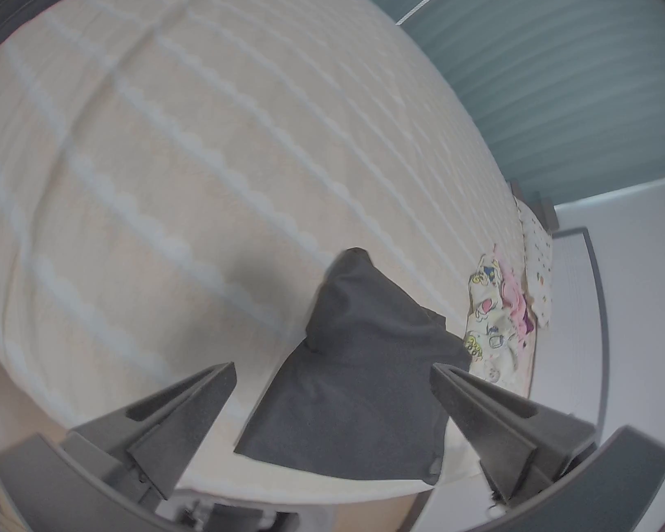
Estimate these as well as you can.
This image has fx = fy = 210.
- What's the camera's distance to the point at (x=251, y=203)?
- Measured from the camera, the point at (x=251, y=203) is 17 centimetres away.
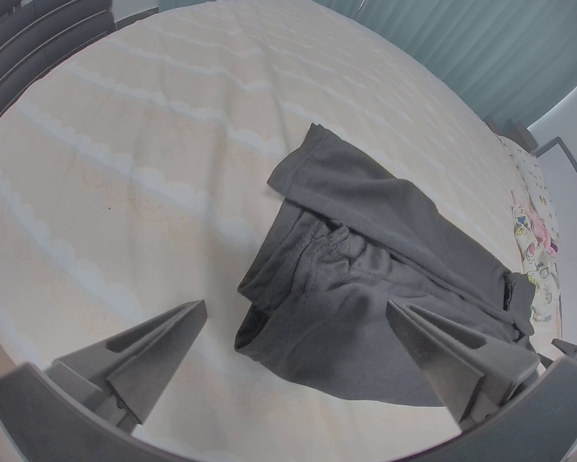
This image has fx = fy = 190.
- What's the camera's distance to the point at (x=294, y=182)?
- Measured from the camera, the point at (x=294, y=182) is 14 centimetres away.
